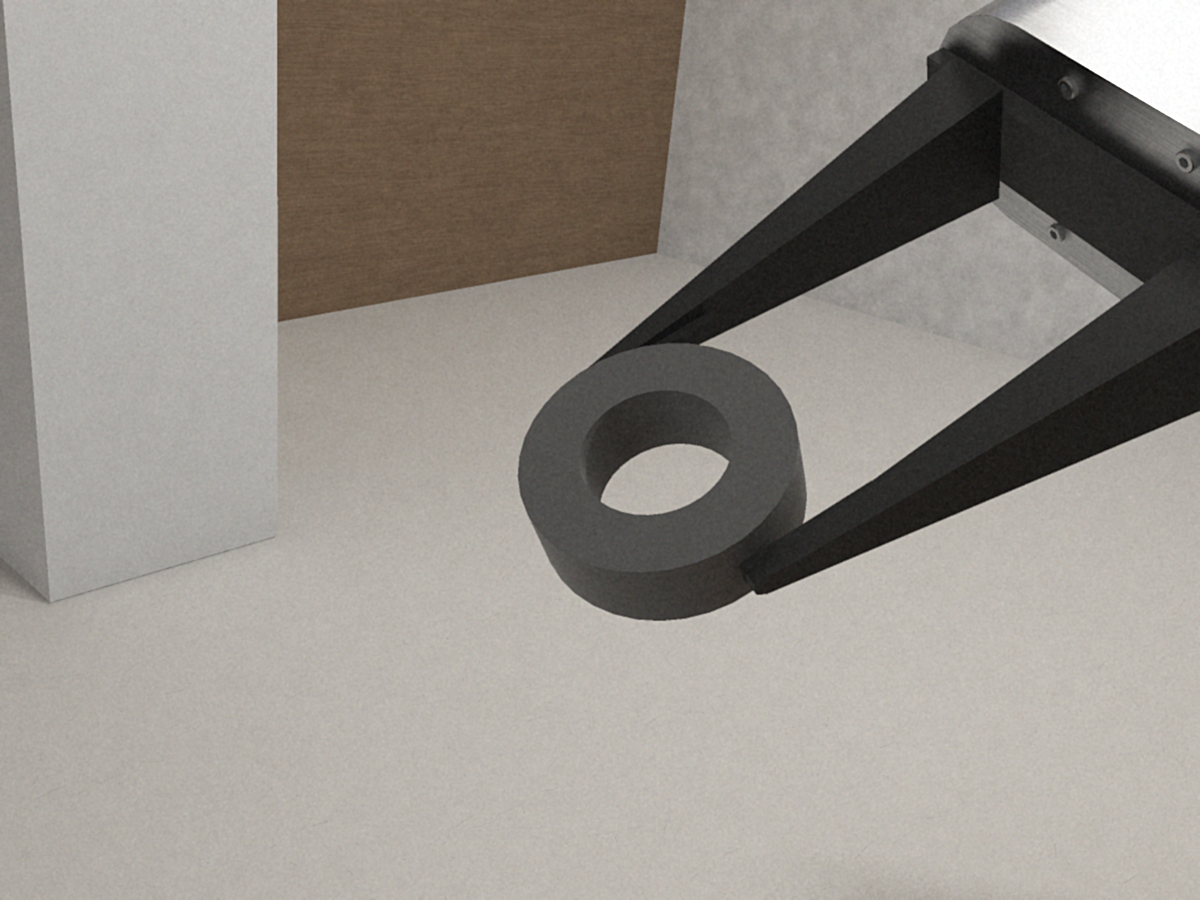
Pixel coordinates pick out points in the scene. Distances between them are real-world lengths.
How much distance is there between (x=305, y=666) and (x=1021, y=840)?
95.1cm

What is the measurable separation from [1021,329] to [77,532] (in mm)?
2537

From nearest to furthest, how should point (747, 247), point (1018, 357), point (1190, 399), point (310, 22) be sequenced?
point (1190, 399), point (747, 247), point (310, 22), point (1018, 357)

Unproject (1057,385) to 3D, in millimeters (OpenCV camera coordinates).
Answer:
(89, -13, 245)

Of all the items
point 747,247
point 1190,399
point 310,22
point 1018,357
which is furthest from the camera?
point 1018,357

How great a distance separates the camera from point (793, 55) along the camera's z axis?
369.1 centimetres

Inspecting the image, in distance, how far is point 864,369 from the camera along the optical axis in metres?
3.220

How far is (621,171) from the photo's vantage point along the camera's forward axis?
3920mm

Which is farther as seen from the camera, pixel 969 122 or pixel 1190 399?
pixel 969 122

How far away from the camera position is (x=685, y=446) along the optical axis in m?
2.607

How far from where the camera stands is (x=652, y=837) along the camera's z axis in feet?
4.796

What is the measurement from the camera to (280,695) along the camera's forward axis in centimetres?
165.1

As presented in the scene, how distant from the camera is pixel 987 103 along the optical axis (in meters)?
0.291

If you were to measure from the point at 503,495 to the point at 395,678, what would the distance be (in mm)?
634

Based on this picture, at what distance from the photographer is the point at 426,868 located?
1378mm

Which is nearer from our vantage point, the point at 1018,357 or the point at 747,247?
the point at 747,247

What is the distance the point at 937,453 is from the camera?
245 millimetres

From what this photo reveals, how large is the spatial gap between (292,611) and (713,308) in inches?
65.14

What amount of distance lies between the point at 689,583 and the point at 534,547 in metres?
1.880

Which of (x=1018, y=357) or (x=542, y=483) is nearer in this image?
(x=542, y=483)

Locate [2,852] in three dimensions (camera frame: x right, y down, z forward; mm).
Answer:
(-636, 428, 1338)

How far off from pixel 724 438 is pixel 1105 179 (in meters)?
0.102

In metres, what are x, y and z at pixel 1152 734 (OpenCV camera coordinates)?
(0.777, 0.400, 1.768)
